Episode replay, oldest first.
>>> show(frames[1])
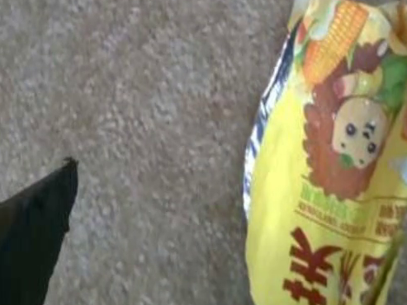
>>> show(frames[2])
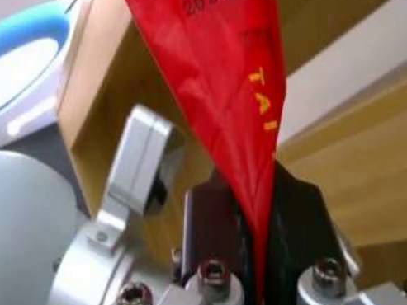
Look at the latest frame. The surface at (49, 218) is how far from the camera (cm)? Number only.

22.9

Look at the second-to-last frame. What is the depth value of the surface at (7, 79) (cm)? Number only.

20.5

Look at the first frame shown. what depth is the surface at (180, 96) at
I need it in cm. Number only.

18.0

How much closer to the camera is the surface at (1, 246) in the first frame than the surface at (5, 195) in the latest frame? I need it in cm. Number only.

13.8

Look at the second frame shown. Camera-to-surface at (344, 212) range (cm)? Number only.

36.2

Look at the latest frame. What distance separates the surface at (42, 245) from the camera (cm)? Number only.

22.3

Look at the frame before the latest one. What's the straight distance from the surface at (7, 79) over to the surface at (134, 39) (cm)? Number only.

6.9

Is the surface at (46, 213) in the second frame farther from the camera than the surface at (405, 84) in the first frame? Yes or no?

Yes.

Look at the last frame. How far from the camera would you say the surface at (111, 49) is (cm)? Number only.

56.8

